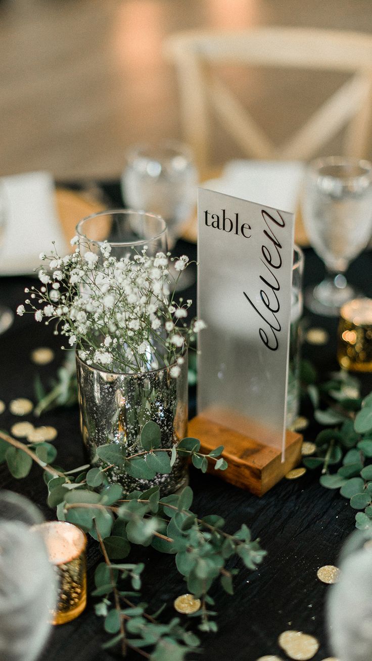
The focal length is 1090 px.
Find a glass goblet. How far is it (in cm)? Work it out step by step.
Location: (161, 182)
Edges: (148, 145), (174, 243)
Size in the image = √((174 - 148)² + (243 - 145)²) = 101 px
Actual size ≈ 13.5 cm
Depth = focal length · actual size / size in the image = 1090 · 13.5 / 101 = 145.7 cm
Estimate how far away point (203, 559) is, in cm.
88.3
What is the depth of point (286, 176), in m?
1.607
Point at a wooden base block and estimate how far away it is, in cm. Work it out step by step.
Location: (246, 455)
Edges: (188, 433), (287, 470)
Size in the image = √((287 - 188)² + (470 - 433)²) = 106 px
Actual size ≈ 10.1 cm
Depth = focal length · actual size / size in the image = 1090 · 10.1 / 106 = 103.9 cm
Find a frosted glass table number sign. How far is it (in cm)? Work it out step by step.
Location: (245, 315)
Edges: (241, 200), (251, 436)
Size in the image = √((251 - 241)² + (436 - 200)²) = 236 px
Actual size ≈ 22.1 cm
Depth = focal length · actual size / size in the image = 1090 · 22.1 / 236 = 102.1 cm
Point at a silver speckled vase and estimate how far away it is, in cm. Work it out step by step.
Location: (130, 414)
Edges: (77, 355), (186, 483)
Size in the image = √((186 - 77)² + (483 - 355)²) = 168 px
Actual size ≈ 14.9 cm
Depth = focal length · actual size / size in the image = 1090 · 14.9 / 168 = 96.7 cm
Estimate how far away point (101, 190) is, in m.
1.655
